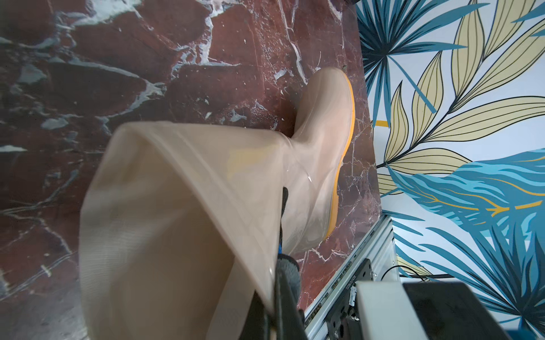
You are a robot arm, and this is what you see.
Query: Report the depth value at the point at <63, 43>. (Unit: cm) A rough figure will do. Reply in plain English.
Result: From the look of it, the point at <63, 43> is 14 centimeters from the camera.
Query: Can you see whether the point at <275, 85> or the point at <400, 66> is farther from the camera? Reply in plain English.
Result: Of the two, the point at <275, 85> and the point at <400, 66>, the farther is the point at <400, 66>.
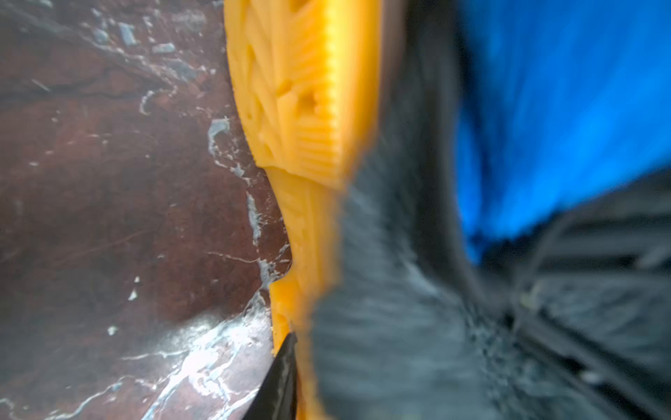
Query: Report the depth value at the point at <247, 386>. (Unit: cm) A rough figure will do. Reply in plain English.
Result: From the look of it, the point at <247, 386> is 13 centimeters from the camera.
